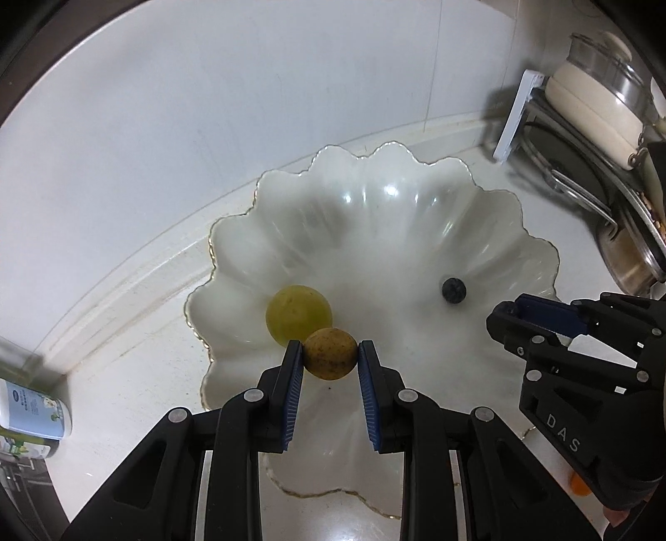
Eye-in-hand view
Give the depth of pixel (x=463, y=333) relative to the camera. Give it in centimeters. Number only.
18.9
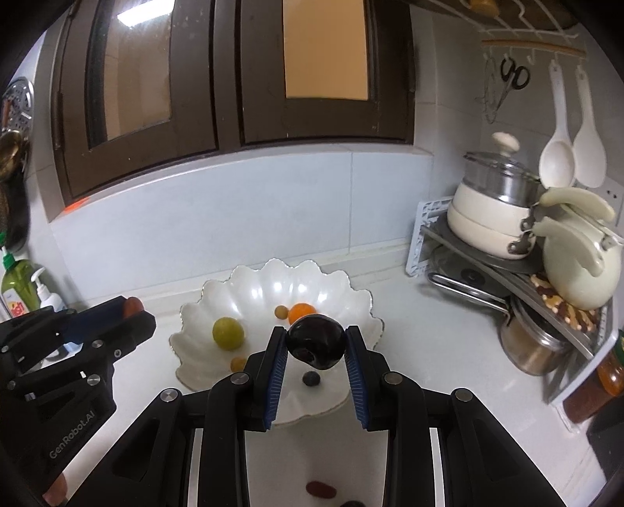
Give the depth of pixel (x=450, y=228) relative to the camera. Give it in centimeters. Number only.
36.8
